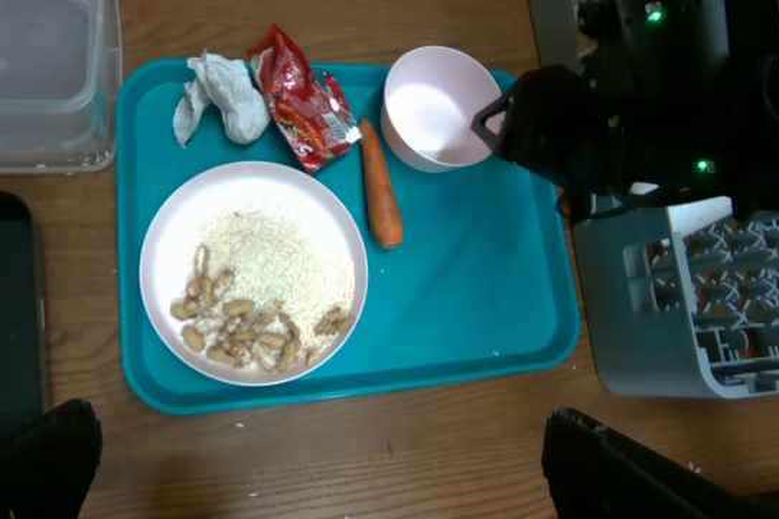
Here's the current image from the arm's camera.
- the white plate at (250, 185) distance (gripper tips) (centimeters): 33.1
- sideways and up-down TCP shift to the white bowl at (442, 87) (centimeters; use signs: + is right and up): 11.6, 2.3
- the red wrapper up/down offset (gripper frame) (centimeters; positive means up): 1.3
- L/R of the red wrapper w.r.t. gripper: left
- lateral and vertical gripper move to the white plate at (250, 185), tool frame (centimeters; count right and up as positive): -6.3, -4.8
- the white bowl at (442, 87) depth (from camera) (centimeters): 45.7
